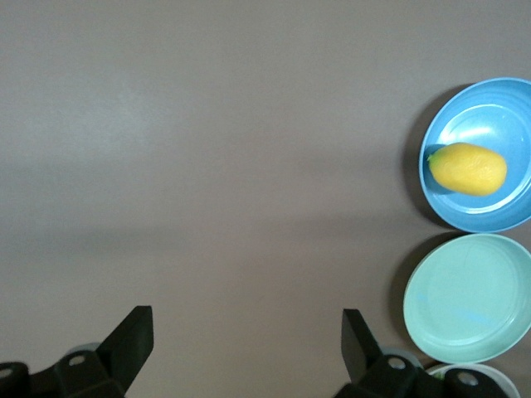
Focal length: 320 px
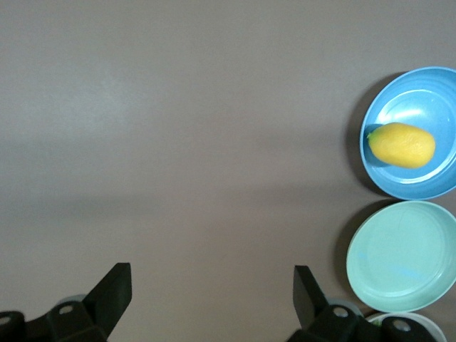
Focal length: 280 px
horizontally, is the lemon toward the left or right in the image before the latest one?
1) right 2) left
1) right

